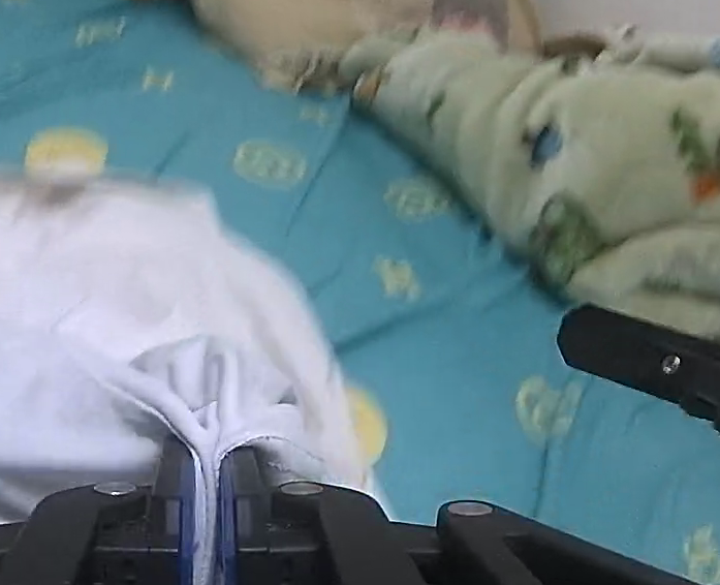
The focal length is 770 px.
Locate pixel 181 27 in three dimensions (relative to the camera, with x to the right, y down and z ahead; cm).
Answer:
(-24.0, -37.1, 101.4)

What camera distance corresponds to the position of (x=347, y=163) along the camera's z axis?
81.8cm

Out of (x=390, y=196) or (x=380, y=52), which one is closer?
(x=390, y=196)

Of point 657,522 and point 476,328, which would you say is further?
point 476,328

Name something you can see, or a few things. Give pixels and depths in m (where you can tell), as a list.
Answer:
- green fleece blanket (719, 190): 0.667 m
- teal bed sheet (306, 128): 0.844 m
- white garment (37, 335)

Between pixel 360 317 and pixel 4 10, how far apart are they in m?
0.629

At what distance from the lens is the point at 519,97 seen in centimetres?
77.4

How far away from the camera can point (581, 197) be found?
687 mm

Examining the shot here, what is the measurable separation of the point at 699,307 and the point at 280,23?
25.16 inches

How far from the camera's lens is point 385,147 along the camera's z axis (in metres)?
0.933

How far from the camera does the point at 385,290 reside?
0.601 meters

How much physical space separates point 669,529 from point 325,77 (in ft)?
2.389

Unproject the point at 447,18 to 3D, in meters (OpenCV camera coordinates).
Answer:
(0.152, -0.433, 1.181)

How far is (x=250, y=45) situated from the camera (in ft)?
3.210

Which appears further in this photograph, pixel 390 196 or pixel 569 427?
pixel 390 196

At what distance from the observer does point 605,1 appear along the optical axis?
127.8 cm

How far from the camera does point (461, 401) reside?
52.0 centimetres

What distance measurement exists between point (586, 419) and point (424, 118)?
0.419m
